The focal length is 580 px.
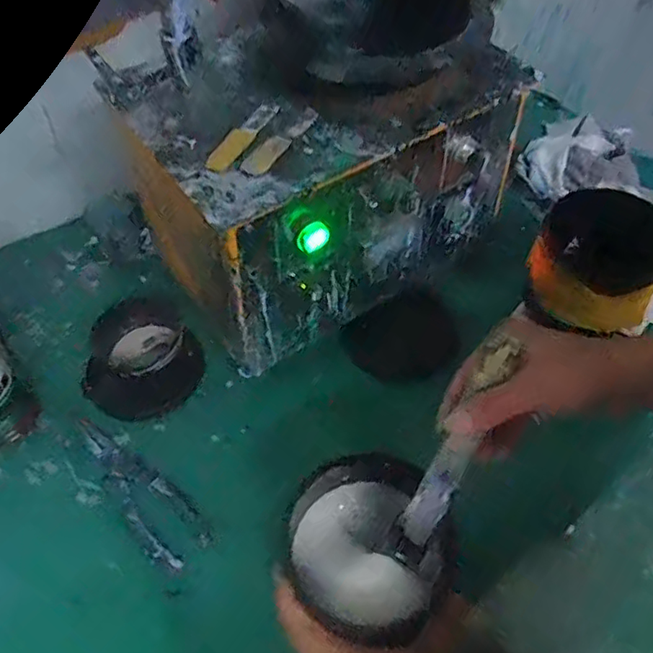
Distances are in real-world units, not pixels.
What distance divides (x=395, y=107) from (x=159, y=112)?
0.675 ft

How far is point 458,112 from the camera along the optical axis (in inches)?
20.62

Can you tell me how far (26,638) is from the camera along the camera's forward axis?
1.484 feet

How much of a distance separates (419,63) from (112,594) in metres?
0.515

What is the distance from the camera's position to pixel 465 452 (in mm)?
393

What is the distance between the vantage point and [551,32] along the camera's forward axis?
50.18 inches

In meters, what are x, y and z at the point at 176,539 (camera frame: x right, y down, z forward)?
(-0.129, 0.184, 0.496)

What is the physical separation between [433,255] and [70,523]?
0.444m

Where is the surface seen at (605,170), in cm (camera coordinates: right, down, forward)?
(37.2, -20.8, 76.6)

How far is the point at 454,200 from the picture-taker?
0.600 metres

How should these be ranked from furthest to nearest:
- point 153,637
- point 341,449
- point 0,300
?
point 0,300 → point 341,449 → point 153,637

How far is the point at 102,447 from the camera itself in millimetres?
556

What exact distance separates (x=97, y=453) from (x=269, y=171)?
1.032 ft

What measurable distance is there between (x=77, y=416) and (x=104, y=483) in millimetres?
87

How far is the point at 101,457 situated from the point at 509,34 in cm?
130.3

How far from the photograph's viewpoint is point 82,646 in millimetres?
450

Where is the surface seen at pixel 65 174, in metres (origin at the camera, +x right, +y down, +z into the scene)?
(-0.333, -0.195, 0.736)

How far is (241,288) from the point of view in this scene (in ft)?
1.617

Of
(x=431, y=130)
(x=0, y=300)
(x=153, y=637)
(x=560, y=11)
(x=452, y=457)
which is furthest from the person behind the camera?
(x=560, y=11)

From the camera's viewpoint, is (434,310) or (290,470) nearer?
(290,470)

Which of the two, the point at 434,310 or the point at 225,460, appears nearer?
the point at 225,460

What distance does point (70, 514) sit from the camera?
20.03 inches

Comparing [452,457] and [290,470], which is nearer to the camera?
[452,457]
